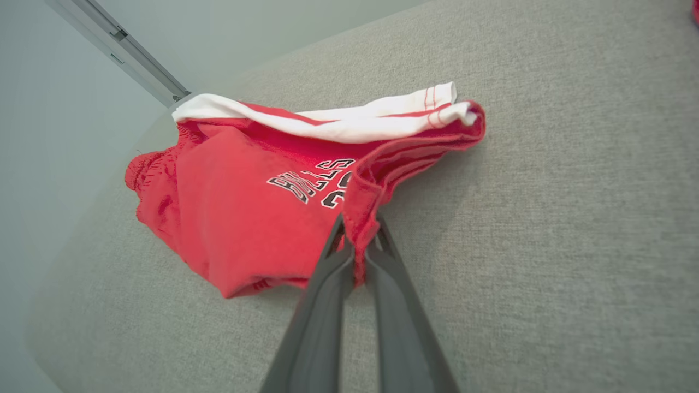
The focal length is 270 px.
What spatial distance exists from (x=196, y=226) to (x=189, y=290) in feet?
0.211

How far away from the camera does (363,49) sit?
28.6cm

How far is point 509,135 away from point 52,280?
1.858 ft

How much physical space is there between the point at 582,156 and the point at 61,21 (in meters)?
1.142

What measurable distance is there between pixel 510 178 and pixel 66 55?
107.8 centimetres

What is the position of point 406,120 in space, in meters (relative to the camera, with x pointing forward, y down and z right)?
(0.132, -0.036, 0.029)

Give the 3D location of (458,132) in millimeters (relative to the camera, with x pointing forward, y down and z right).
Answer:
(130, -30, 53)

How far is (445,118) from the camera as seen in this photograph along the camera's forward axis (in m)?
0.120

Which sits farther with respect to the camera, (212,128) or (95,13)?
(95,13)

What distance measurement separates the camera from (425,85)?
0.204 m

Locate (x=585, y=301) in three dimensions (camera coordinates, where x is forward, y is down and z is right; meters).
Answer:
(0.101, 0.042, 0.092)

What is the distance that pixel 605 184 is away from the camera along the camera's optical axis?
118mm

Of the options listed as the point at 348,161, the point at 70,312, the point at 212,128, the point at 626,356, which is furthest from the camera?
the point at 70,312

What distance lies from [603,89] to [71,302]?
522 mm

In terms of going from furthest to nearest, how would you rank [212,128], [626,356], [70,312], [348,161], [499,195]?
[70,312] → [212,128] → [348,161] → [499,195] → [626,356]

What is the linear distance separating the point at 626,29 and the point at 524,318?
7.48 inches

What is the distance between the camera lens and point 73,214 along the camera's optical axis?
2.257ft

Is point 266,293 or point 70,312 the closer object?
point 266,293

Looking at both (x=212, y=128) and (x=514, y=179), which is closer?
(x=514, y=179)

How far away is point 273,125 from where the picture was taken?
0.184 m

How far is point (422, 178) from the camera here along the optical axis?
0.160 metres

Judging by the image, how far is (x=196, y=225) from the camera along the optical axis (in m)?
0.177

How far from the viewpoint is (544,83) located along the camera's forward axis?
160 millimetres
